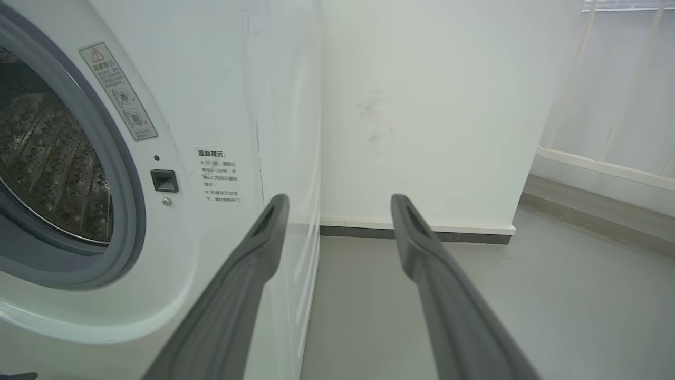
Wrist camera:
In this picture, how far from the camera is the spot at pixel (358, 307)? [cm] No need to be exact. Roughly 71 cm
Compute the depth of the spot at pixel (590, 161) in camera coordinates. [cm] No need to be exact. Roughly 118 cm
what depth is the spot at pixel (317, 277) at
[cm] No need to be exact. Roughly 81 cm
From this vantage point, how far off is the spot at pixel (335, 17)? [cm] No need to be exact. Roughly 70 cm
